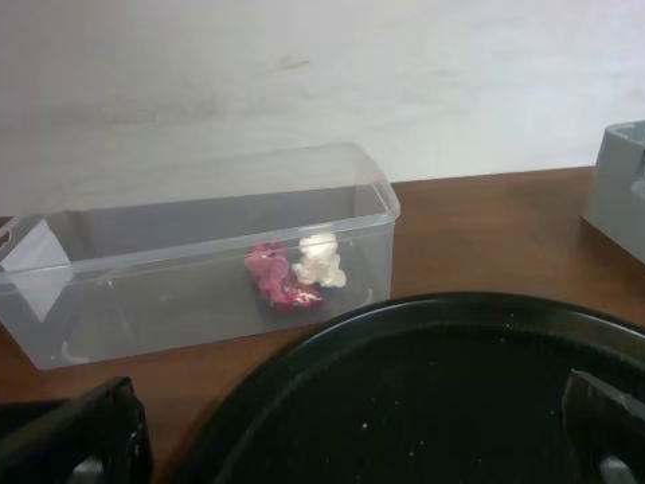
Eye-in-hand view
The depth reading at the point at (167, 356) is 36 centimetres.
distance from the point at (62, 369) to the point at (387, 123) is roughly 45 centimetres
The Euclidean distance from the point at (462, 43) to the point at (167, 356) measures 48 centimetres.
